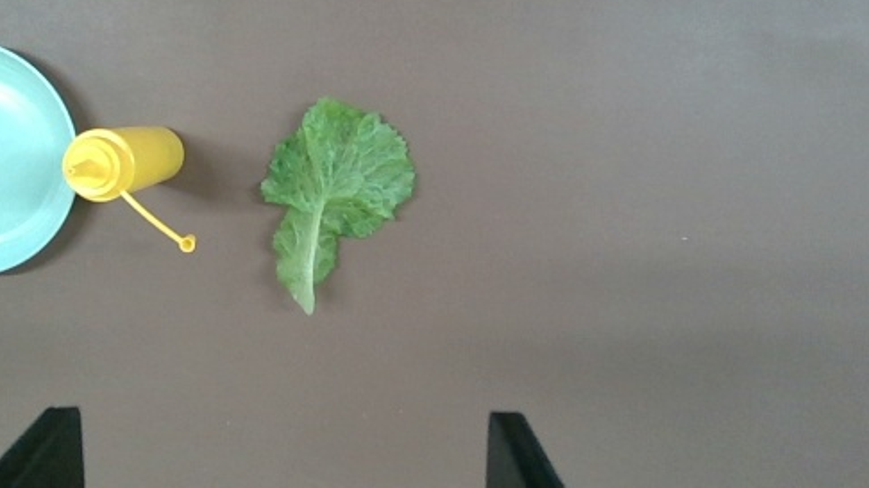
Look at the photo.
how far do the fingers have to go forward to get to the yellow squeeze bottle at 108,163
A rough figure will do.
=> approx. 28 cm
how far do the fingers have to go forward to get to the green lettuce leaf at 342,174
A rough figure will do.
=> approx. 41 cm
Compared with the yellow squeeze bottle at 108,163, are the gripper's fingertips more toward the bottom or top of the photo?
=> bottom
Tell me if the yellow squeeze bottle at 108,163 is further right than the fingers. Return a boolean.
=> false
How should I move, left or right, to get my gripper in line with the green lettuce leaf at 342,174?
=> right
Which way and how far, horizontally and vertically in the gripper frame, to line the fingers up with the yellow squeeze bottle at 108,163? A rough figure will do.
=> 13 cm to the left, 4 cm up
